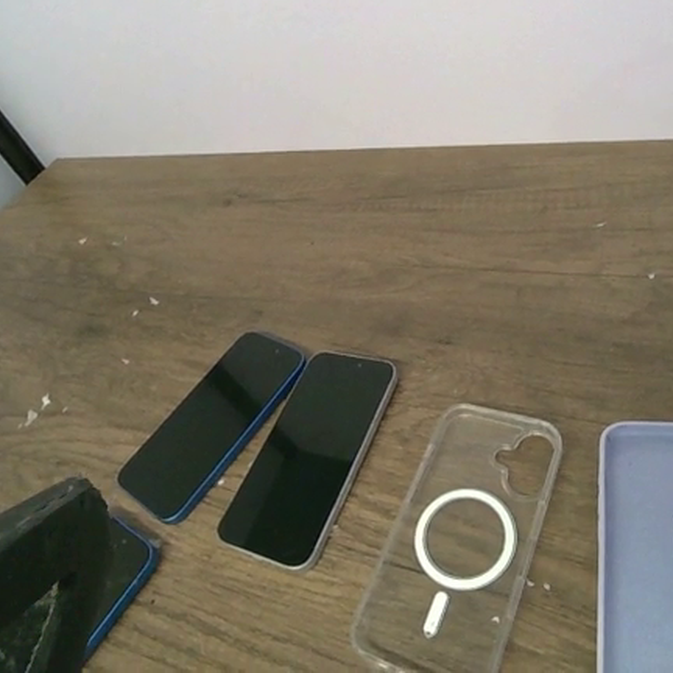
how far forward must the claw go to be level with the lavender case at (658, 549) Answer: 14.8 centimeters
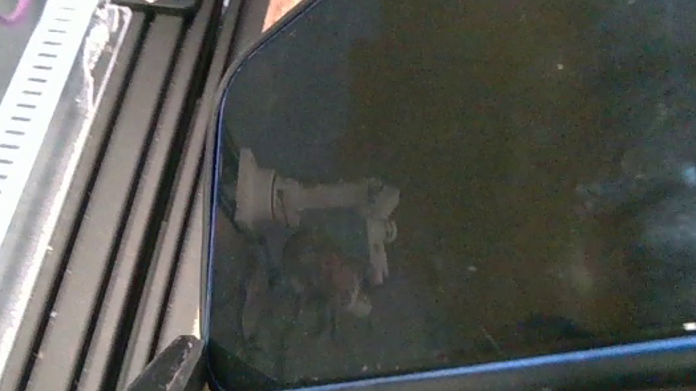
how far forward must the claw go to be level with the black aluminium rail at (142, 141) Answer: 25.9 centimeters
